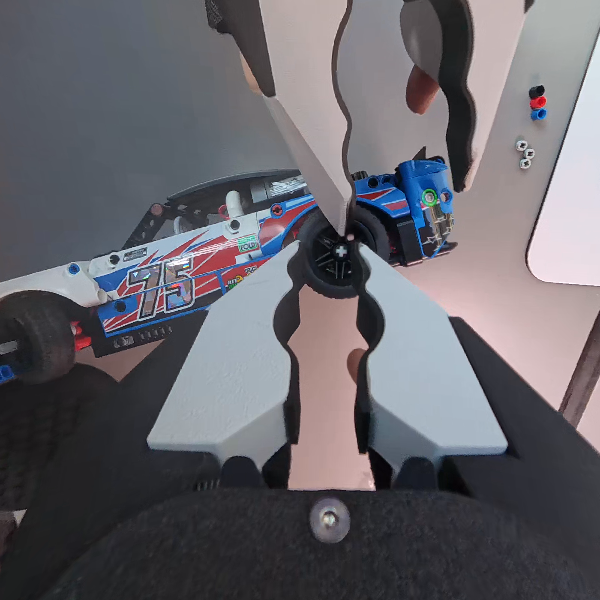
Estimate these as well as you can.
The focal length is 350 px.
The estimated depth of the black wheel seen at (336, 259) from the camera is 6 in.
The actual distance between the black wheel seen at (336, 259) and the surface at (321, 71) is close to 3 in.
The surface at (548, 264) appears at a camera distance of 11 in.
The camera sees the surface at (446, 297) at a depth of 12 in.
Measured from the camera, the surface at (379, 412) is 3 in away.
